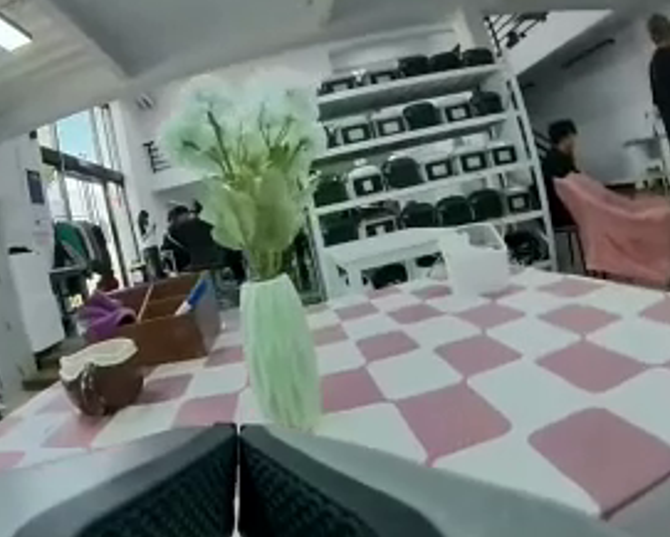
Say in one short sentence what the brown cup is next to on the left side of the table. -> The brown cup is next to a brown wooden box.
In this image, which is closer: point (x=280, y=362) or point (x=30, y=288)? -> Point (x=280, y=362) is closer.
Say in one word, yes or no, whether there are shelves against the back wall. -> Yes
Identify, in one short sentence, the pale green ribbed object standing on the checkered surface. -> It is a vase holding flowers.
